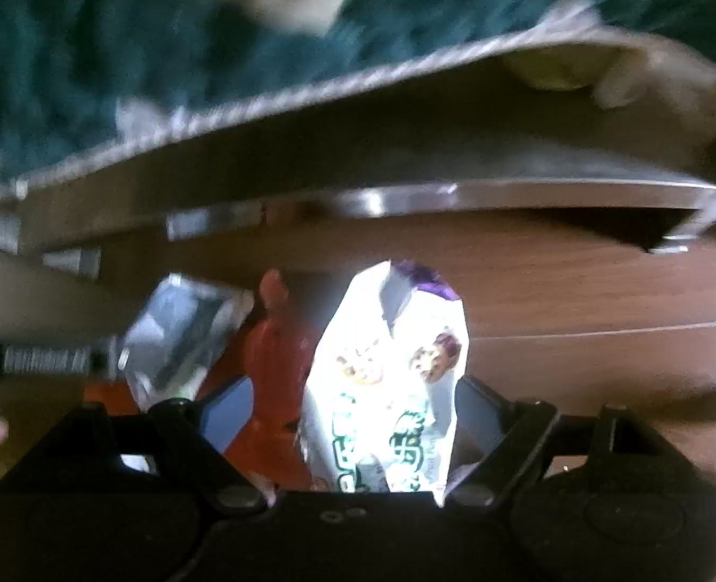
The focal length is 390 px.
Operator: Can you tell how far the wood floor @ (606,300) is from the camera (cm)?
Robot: 23 cm
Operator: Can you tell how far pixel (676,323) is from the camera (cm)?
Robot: 22 cm
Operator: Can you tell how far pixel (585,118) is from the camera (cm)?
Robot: 16 cm
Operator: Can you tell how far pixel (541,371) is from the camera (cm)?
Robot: 24 cm
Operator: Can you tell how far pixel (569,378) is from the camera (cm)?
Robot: 23 cm
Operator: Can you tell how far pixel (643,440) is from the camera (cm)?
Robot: 7 cm
